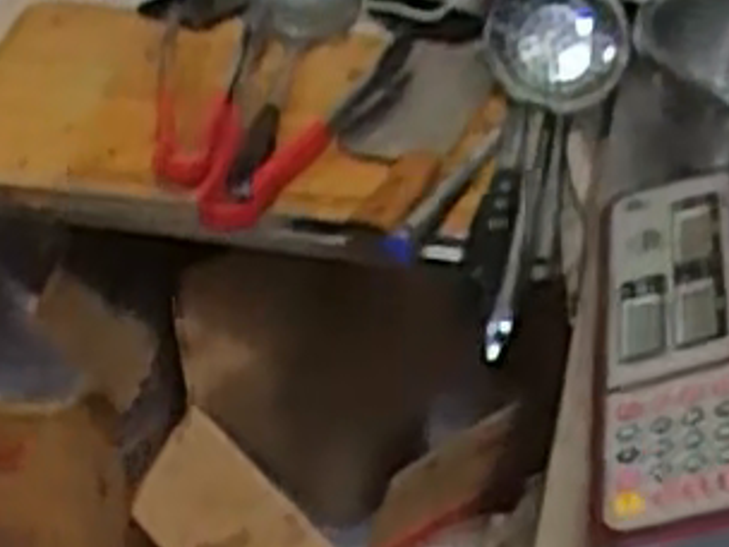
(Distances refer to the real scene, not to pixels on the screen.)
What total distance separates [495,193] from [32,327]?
0.456m

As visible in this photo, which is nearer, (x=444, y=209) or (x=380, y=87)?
(x=444, y=209)

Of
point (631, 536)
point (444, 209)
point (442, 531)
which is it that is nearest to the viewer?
point (631, 536)

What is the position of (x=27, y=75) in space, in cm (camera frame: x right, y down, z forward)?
(-27.6, -16.3, 130.4)

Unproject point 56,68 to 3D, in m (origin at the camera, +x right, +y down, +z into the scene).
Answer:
(-0.254, -0.170, 1.311)

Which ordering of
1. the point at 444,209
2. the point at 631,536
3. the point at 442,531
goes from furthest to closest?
the point at 442,531 → the point at 444,209 → the point at 631,536

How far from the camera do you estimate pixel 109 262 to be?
1361 millimetres

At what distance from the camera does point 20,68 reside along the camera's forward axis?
1321mm

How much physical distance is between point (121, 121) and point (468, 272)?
0.957ft

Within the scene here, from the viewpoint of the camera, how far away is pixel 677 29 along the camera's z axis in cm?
121.2

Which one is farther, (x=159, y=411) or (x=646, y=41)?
(x=159, y=411)

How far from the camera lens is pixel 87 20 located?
1385 mm

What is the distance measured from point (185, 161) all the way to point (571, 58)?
1.082 feet

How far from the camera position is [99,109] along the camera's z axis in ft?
4.038

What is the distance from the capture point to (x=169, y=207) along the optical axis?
1196mm

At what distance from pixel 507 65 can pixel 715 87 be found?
27.9cm

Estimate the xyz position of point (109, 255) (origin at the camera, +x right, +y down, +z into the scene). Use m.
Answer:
(-0.220, -0.015, 1.359)

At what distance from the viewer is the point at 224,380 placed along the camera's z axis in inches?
55.37

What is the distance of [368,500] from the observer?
1444mm

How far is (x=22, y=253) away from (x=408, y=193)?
421mm

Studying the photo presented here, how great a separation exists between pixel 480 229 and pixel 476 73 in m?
0.250

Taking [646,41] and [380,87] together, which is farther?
[380,87]

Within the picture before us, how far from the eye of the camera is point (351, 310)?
1303 mm
